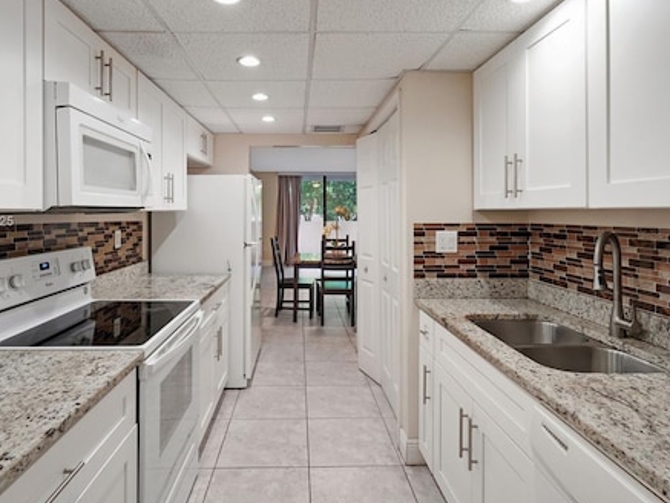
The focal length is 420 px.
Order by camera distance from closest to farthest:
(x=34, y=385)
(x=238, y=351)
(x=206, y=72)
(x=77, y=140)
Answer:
(x=34, y=385)
(x=77, y=140)
(x=206, y=72)
(x=238, y=351)

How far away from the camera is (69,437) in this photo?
3.27 ft

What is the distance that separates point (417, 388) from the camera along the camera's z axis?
244cm

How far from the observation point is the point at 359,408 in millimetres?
3005

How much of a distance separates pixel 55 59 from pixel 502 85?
6.20ft

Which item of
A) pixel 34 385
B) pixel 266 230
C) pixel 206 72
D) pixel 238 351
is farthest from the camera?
pixel 266 230

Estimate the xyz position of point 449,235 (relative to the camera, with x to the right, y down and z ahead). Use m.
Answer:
(0.63, -0.10, 2.36)

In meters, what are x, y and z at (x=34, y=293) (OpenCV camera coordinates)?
(-1.25, 0.17, 1.66)

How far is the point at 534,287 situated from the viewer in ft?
7.75

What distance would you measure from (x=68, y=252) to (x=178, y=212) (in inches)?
50.5

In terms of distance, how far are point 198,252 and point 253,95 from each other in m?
1.28

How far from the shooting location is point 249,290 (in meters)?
3.34

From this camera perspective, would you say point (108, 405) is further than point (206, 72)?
No

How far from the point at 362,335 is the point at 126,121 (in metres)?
2.59

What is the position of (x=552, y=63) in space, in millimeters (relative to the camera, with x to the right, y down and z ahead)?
(830, -726, 1607)

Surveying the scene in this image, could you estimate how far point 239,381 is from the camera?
325 cm

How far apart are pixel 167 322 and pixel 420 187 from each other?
147 centimetres

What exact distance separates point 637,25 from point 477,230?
1.27 meters

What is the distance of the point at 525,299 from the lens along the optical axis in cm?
239

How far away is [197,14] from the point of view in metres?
1.55

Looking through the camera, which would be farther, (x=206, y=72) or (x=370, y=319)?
(x=370, y=319)

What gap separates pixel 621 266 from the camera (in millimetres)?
1695

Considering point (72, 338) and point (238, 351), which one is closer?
point (72, 338)
